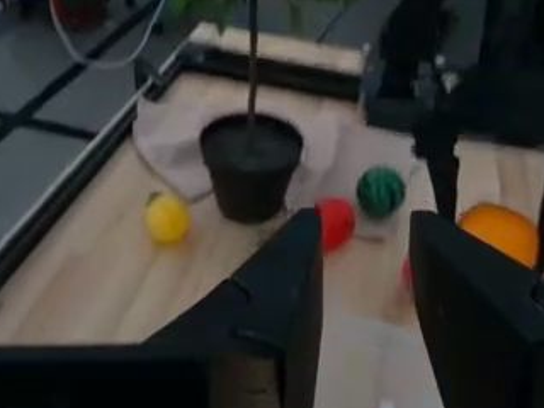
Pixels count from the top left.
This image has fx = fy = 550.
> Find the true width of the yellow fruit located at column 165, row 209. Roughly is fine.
0.05 metres
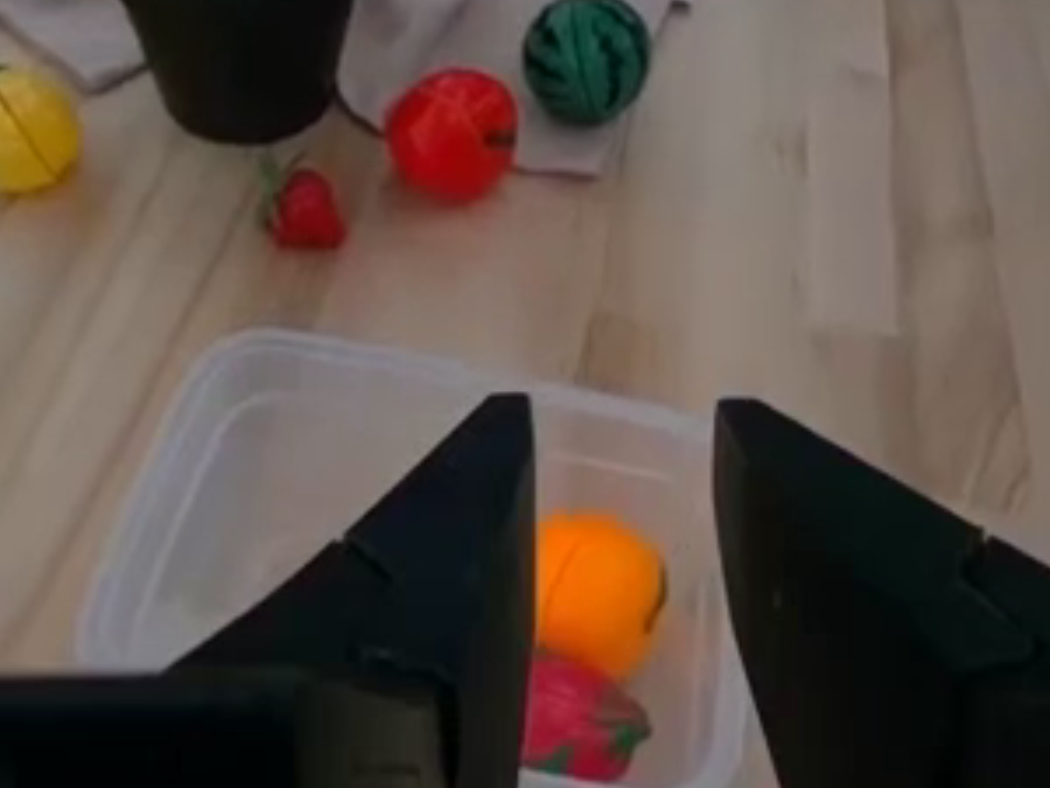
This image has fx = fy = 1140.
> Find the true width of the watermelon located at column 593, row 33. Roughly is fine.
0.06 metres
